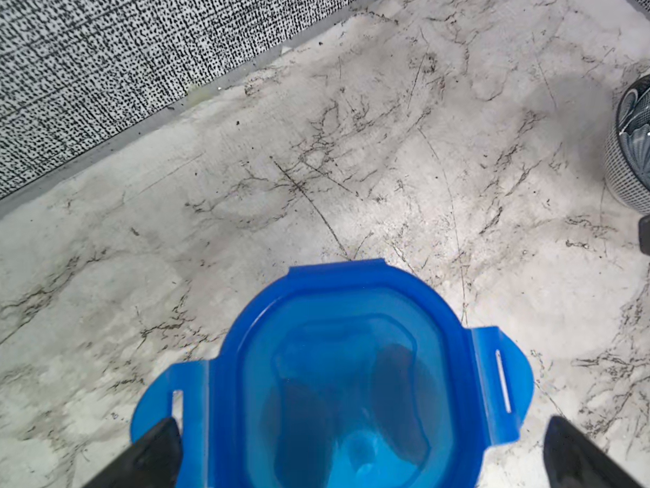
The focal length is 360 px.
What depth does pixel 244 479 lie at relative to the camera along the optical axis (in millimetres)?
103

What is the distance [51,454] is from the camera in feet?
0.774

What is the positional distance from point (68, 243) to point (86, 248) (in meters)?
0.013

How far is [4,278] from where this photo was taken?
0.263 meters

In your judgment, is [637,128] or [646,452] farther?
[637,128]

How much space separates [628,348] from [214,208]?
1.035 ft

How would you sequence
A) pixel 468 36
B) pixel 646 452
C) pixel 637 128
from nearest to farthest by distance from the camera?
1. pixel 646 452
2. pixel 637 128
3. pixel 468 36

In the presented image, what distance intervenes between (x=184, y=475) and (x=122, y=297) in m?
0.188

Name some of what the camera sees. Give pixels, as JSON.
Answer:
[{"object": "blue lid", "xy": [352, 404]}]

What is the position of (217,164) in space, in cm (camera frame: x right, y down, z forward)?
(-8.1, -5.8, 28.4)

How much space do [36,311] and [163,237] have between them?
8.8cm

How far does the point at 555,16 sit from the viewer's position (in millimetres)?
324

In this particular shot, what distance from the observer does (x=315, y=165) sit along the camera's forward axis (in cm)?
28.2

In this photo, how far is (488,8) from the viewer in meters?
0.327

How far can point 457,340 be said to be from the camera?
10.8 cm

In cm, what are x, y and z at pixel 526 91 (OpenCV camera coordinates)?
(17.9, -12.7, 30.2)

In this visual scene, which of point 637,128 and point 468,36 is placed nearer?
point 637,128

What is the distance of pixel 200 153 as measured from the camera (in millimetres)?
287
